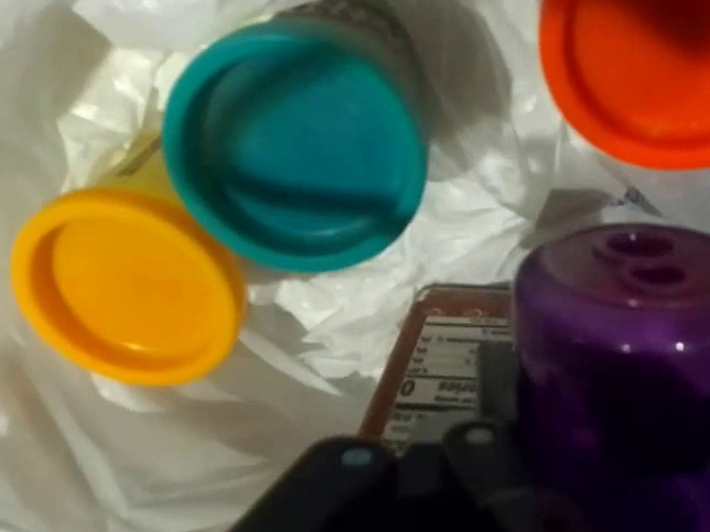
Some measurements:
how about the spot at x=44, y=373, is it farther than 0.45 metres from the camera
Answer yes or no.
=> no
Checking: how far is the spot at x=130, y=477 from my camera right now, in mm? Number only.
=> 220
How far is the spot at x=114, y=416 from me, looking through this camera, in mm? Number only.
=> 221
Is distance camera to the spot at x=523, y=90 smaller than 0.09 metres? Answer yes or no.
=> no
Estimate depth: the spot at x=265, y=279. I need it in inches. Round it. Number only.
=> 10
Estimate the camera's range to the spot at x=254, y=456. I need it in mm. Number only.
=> 234
